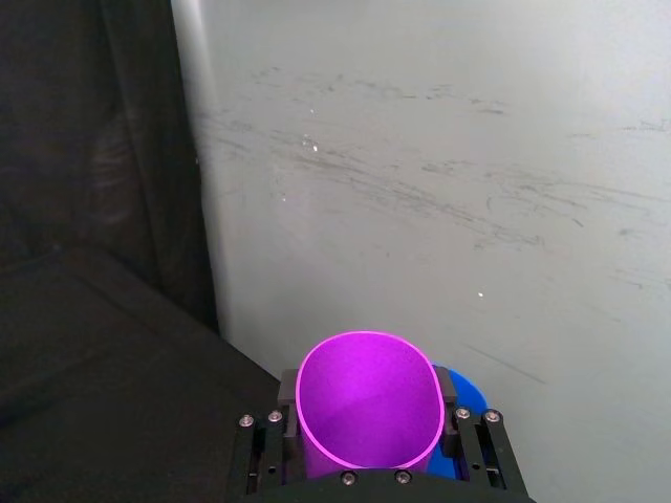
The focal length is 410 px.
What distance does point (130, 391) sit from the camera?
44.9 cm

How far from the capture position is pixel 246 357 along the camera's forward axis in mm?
500

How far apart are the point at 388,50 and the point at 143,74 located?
0.448m

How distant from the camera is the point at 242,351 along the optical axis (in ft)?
3.778

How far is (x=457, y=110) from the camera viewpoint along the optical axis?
49.9 centimetres

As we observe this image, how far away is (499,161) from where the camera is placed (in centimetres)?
48.6

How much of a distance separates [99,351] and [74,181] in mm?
358

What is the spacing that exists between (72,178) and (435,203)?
609 millimetres

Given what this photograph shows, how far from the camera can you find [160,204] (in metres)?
0.820

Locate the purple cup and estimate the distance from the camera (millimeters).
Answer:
(367, 402), 167 millimeters

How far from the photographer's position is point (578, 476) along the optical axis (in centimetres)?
55.3

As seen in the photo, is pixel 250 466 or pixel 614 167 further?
pixel 614 167

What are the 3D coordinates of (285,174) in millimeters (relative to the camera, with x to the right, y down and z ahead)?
(-91, -144, 767)

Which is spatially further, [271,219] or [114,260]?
[271,219]

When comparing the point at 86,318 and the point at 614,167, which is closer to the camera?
the point at 614,167

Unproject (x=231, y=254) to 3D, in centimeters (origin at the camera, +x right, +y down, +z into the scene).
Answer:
(-25.4, 0.5, 101.1)

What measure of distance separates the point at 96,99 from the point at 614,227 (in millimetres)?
767

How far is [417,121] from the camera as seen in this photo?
1.775ft
